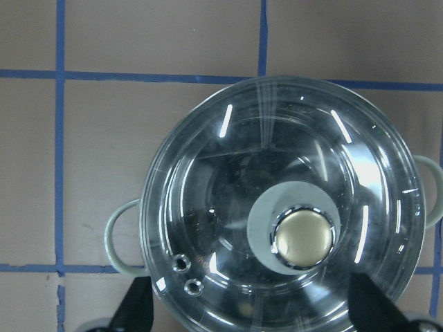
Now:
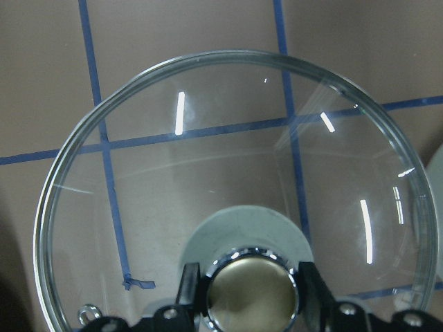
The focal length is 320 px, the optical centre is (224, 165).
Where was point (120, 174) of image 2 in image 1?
out of view
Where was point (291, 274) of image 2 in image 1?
moved
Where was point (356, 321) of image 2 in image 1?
on the gripper
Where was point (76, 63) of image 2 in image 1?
out of view
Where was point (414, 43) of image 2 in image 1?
[193, 17]
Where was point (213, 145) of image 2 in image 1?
out of view
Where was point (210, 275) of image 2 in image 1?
moved
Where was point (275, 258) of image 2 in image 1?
moved
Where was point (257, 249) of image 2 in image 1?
moved
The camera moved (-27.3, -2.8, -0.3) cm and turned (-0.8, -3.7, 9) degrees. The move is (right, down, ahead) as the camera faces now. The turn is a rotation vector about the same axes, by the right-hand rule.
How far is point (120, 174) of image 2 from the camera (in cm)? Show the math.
Same point in image 1: out of view, so can't triangulate
Estimated depth ≈ 40.7 cm
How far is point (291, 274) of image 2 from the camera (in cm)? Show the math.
Same point in image 1: it moved, so can't triangulate
Estimated depth ≈ 14.0 cm
